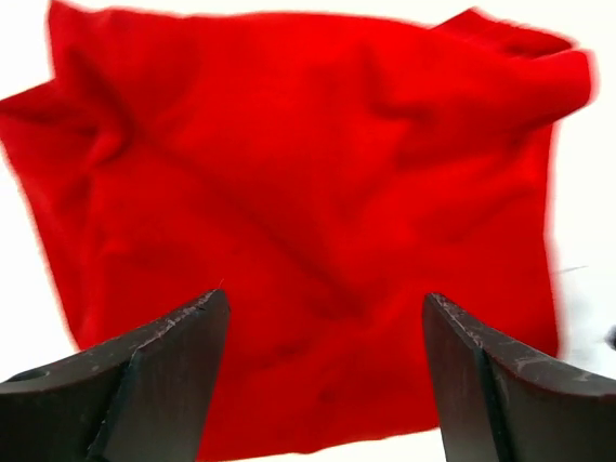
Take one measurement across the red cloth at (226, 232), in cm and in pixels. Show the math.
Physical size ≈ 24.1 cm
Edge pixels: (37, 229), (544, 239)
Size in the image = √((544 - 37)² + (239 - 229)²) = 507 px
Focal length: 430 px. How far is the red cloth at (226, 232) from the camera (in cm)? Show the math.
Distance = focal length × physical size / size in the image = 430 × 24.1 / 507 = 20.4 cm
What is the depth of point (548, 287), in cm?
21.7
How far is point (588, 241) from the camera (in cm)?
24.1
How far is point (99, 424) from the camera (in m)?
0.073
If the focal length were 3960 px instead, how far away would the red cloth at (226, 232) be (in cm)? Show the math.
Distance = focal length × physical size / size in the image = 3960 × 24.1 / 507 = 188.2 cm
